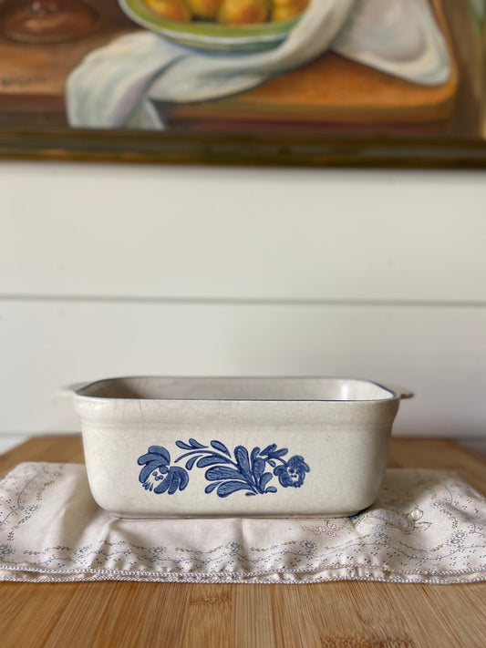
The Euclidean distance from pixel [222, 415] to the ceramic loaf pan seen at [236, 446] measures 1.0 inches.
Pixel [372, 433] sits 21.4 inches from the camera.
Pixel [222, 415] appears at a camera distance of 21.0 inches.
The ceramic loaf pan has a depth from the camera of 21.2 inches.
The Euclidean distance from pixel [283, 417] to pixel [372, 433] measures 2.6 inches.
